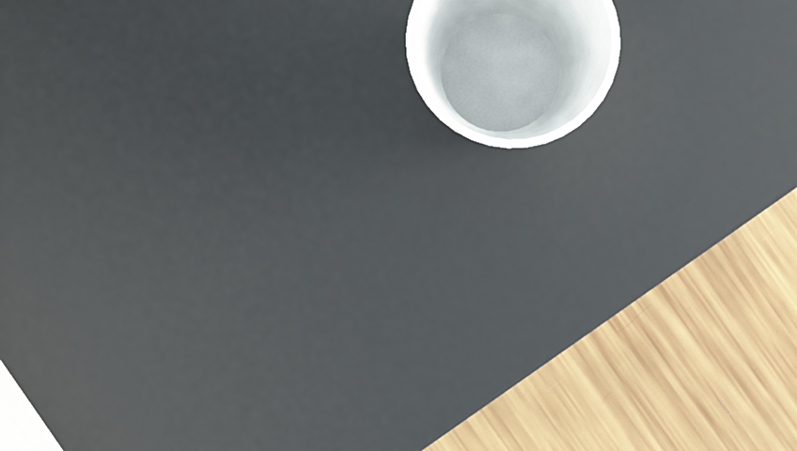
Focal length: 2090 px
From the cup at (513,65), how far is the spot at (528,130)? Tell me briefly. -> About 4.7 centimetres, straight-line.
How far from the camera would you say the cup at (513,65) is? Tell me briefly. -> Around 88.9 centimetres.
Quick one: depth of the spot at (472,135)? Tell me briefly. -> I'd say 78.6 centimetres.
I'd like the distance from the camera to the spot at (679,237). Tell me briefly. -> Depth: 89.0 centimetres.
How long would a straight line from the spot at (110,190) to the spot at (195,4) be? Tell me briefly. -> 8.7 centimetres or so.
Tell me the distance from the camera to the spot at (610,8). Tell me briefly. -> It's about 78.8 centimetres away.
